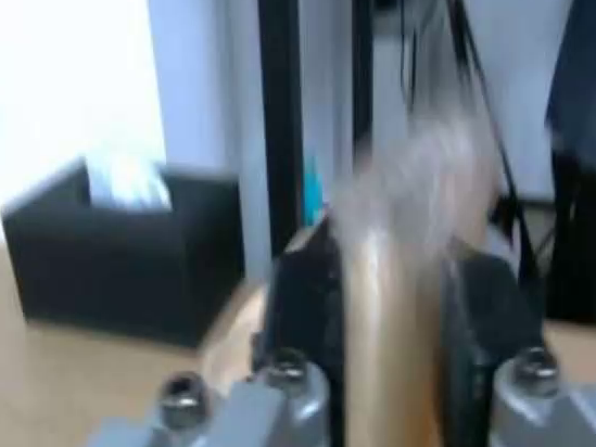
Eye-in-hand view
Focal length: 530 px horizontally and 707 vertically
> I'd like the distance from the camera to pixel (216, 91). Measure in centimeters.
I'd say 68.4 cm.
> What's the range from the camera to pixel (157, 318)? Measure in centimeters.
Somewhere near 50.5 cm.
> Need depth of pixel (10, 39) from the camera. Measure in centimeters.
Close to 61.0 cm.
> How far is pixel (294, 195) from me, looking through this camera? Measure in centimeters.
It's about 72.0 cm away.
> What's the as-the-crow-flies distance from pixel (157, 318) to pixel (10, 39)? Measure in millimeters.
Approximately 306 mm.
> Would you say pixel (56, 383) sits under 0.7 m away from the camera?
Yes
